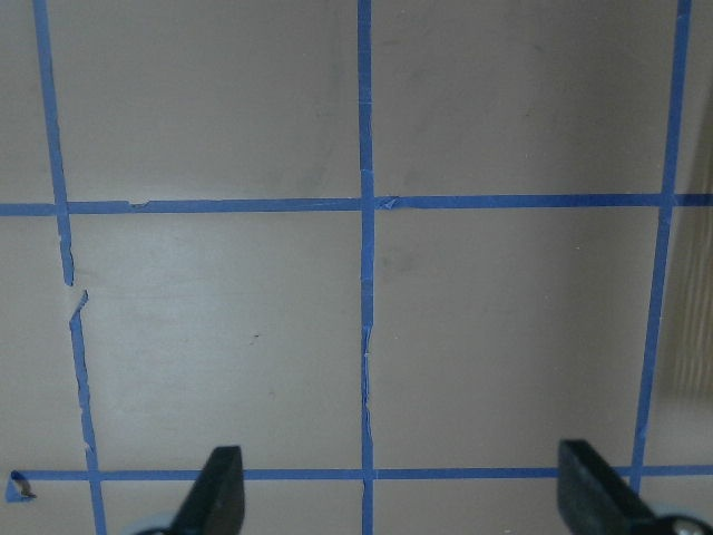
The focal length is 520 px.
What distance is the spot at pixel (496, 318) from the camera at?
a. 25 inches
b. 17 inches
b.
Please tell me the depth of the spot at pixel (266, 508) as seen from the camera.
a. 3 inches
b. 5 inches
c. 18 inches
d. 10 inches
c.
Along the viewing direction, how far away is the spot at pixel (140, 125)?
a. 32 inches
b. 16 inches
b.
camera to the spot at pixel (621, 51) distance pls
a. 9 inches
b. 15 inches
b.
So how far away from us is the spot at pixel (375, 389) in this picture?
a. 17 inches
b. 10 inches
a.
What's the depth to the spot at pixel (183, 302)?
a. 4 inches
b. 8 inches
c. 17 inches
c.
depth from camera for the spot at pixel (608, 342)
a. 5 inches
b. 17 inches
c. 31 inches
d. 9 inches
b.
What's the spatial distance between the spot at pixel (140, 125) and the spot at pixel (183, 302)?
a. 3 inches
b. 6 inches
b.
